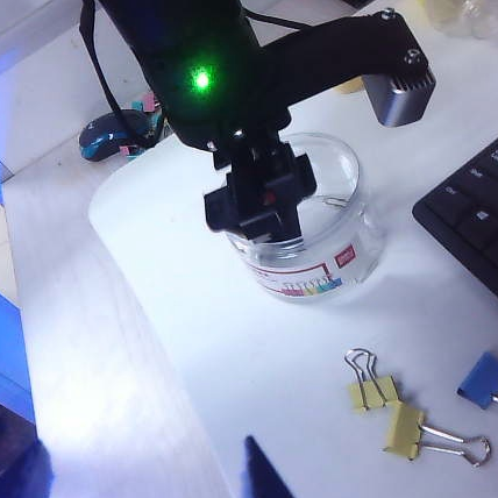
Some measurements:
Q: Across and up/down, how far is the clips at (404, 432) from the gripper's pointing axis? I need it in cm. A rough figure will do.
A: It's 12 centimeters to the right and 15 centimeters down.
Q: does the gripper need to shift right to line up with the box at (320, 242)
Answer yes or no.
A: Yes.
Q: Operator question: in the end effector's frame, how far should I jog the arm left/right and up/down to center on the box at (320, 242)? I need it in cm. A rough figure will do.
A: To center the box at (320, 242) on the tool axis, the gripper moves 8 centimeters to the right and 8 centimeters down.
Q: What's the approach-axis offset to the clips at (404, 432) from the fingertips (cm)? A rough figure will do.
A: Looks like 13 centimeters.
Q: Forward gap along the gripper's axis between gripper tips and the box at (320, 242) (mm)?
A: 204 millimeters from the fingertips.
